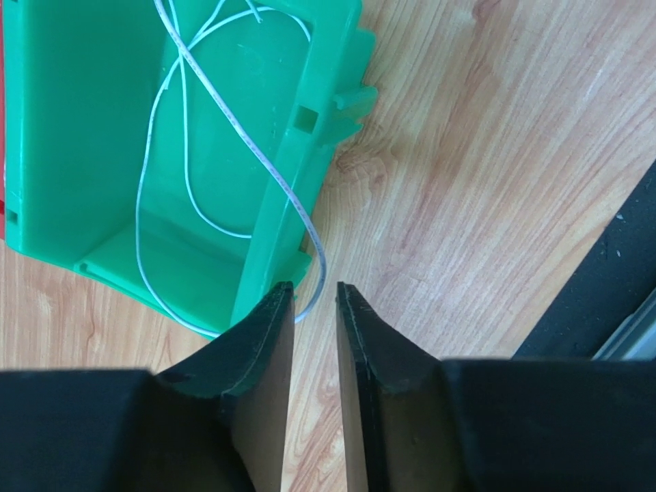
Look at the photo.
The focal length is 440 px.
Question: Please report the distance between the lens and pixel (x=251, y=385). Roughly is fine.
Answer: 65 mm

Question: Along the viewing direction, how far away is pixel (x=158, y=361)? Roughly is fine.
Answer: 308 mm

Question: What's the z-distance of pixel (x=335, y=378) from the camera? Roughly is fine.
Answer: 263 mm

